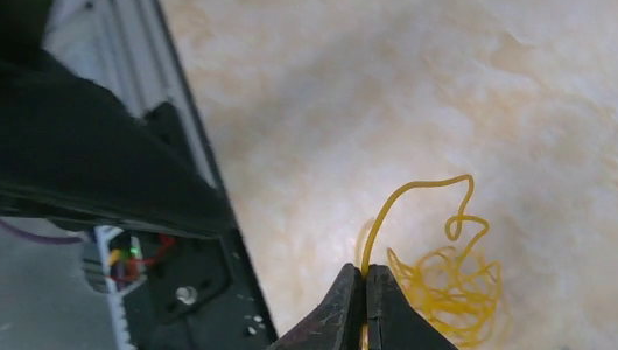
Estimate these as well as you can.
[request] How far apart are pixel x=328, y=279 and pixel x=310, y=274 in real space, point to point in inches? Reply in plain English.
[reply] Approximately 0.6 in.
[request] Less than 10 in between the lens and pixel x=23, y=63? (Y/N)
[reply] Y
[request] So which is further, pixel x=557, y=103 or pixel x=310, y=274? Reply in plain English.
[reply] That's pixel x=310, y=274.
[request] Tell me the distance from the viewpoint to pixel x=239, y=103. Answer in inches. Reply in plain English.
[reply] Looks like 18.1 in.
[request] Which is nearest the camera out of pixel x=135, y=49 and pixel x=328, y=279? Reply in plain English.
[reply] pixel x=328, y=279
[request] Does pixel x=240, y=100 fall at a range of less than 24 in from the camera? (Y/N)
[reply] Y
